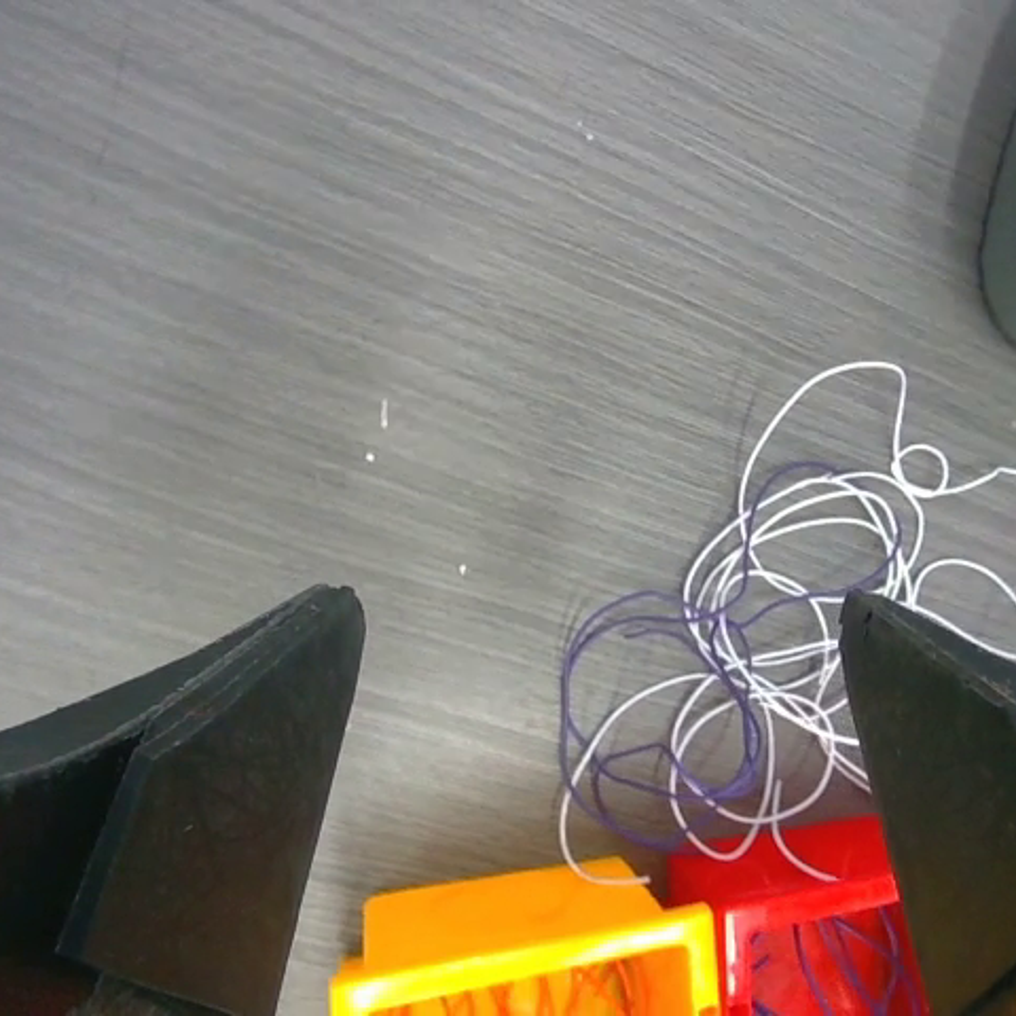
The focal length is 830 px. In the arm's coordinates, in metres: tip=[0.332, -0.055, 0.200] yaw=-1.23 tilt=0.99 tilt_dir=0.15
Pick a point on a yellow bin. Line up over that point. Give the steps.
Yellow bin: pixel (523, 942)
Going straight down, the gripper lands at: (467, 595)
Offset right in the image ≈ 0.012 m
Offset up in the image ≈ -0.108 m
Image right, in the arm's axes = (cos(yaw), sin(yaw)) = (cos(-1.23), sin(-1.23)) = (0.334, -0.942)
Image up, in the arm's axes = (-sin(yaw), cos(yaw)) = (0.942, 0.334)
Move = offset right * image right + offset up * image up = 0.012 * (0.334, -0.942) + (-0.108) * (0.942, 0.334) = (-0.098, -0.047) m
Target = tip + move = (0.332, -0.055) + (-0.098, -0.047) = (0.234, -0.102) m
Length of the move = sqrt((-0.098)^2 + (-0.047)^2) = 0.109 m
Lined up already (within 0.02 m)? 0.109 >= 0.02, so no
